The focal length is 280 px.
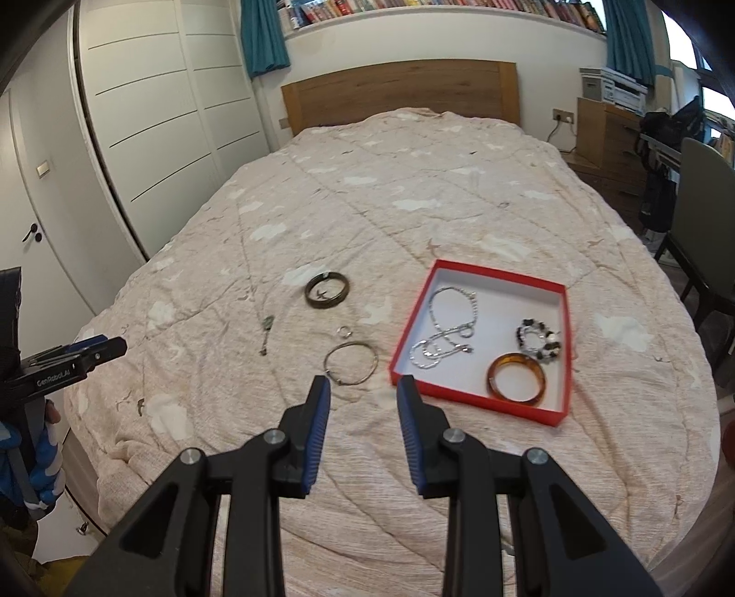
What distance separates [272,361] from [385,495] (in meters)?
0.24

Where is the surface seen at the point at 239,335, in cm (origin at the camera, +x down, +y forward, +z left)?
(4.2, 42.0, 19.9)

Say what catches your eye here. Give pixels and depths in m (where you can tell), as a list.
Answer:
- wire bangle (352,363)
- chain (443,331)
- red tray (478,400): 0.257 m
- quilt (230,322): 0.442 m

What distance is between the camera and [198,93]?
1.05 m

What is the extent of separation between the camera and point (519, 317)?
0.35 meters

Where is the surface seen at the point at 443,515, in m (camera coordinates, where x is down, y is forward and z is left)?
(0.186, 0.198, -0.071)

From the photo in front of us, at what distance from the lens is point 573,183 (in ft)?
2.01

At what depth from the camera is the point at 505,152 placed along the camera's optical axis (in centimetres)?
88.2

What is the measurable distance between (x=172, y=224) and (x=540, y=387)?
1540mm

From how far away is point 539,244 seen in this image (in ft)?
1.48

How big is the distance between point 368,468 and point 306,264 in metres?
0.38

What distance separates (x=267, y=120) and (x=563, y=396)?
2.33 m

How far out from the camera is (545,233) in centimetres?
47.9

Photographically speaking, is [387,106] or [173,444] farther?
[387,106]

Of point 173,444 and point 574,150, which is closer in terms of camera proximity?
point 173,444

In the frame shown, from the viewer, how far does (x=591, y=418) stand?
0.733 ft

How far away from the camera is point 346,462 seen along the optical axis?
0.828 ft
